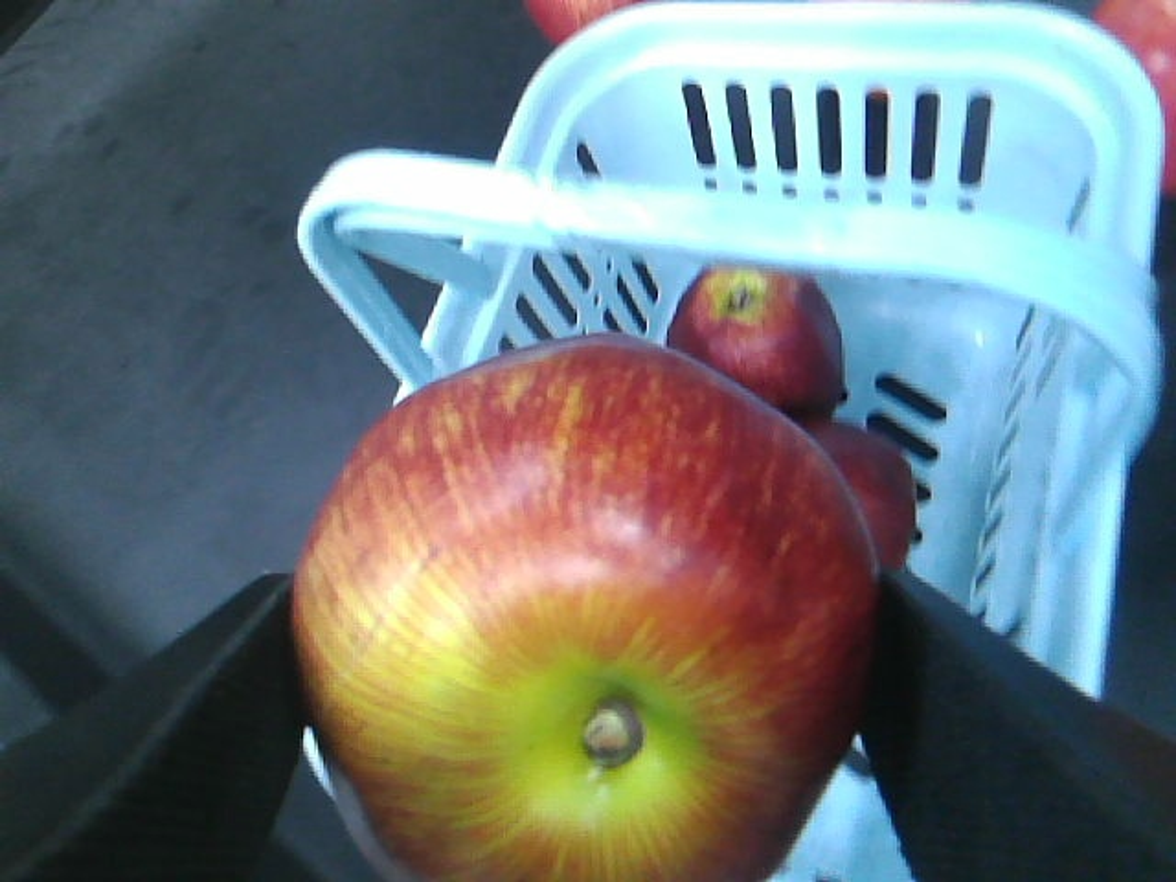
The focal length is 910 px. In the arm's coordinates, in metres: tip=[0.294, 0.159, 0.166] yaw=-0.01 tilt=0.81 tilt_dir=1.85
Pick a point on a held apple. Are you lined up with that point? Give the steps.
Held apple: pixel (588, 616)
Spot straight below the gripper: (583, 642)
Offset right in the picture ≈ 0.006 m
Offset up in the picture ≈ -0.001 m
Picture right, in the arm's axes = (cos(yaw), sin(yaw)) = (cos(-0.01), sin(-0.01)) = (1.000, -0.010)
Picture up, in the arm's axes = (-sin(yaw), cos(yaw)) = (0.010, 1.000)
Move = offset right × picture right + offset up × picture up = 0.006 × (1.000, -0.010) + (-0.001) × (0.010, 1.000) = (0.006, -0.001) m
New position = tip + move = (0.294, 0.159) + (0.006, -0.001) = (0.300, 0.158) m
Distance to move = √(0.006² + (-0.001)²) = 0.006 m
Lined up (within 0.02 m)? 0.006 < 0.02, so yes
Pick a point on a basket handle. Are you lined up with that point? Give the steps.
Basket handle: pixel (735, 221)
Spot straight below the gripper: (583, 642)
Offset right in the picture ≈ 0.021 m
Offset up in the picture ≈ 0.081 m
Picture right, in the arm's axes = (cos(yaw), sin(yaw)) = (cos(-0.01), sin(-0.01)) = (1.000, -0.010)
Picture up, in the arm's axes = (-sin(yaw), cos(yaw)) = (0.010, 1.000)
Move = offset right × picture right + offset up × picture up = 0.021 × (1.000, -0.010) + 0.081 × (0.010, 1.000) = (0.022, 0.081) m
New position = tip + move = (0.294, 0.159) + (0.022, 0.081) = (0.316, 0.240) m
Distance to move = √(0.022² + 0.081²) = 0.084 m
Lined up (within 0.02 m)? 0.084 ≥ 0.02, so no
